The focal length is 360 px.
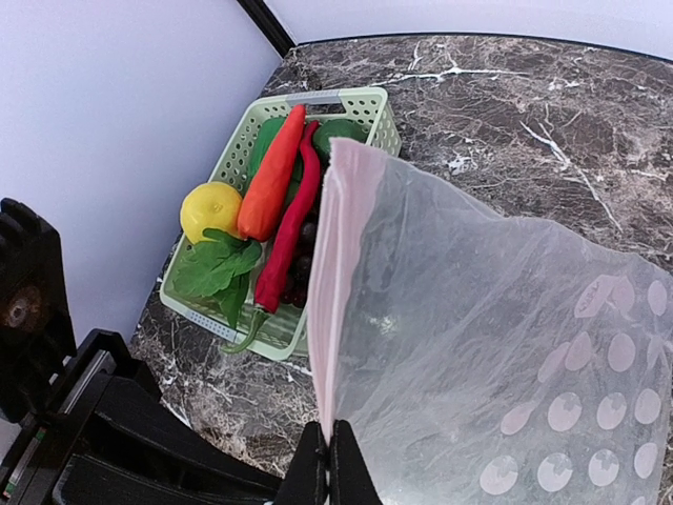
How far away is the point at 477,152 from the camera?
0.37m

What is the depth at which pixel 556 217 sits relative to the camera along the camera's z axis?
303 mm

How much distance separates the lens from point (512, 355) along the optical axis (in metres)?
0.28

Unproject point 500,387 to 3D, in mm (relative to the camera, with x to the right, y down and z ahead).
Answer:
(150, 117, 274)

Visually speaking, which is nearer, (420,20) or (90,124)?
(90,124)

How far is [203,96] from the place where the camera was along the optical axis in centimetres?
57.7

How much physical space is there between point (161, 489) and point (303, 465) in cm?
5.5

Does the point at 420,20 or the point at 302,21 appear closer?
the point at 420,20

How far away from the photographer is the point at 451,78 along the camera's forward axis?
1.404 ft

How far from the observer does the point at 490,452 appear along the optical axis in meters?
0.26

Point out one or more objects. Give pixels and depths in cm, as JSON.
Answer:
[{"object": "long red chili", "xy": [291, 235], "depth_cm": 33.8}, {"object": "pale green basket", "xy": [368, 103], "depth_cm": 37.9}, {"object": "yellow lemon", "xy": [211, 208], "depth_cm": 36.3}, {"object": "orange-red chili", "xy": [271, 182], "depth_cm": 36.6}]

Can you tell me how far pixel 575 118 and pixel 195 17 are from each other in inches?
24.02

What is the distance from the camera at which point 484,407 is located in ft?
0.90

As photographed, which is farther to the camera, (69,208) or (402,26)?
(402,26)

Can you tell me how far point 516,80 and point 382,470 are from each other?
1.540 feet

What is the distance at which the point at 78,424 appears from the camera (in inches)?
3.64

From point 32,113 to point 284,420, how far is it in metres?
0.52

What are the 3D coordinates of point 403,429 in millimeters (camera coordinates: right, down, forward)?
(69, 159, 294)
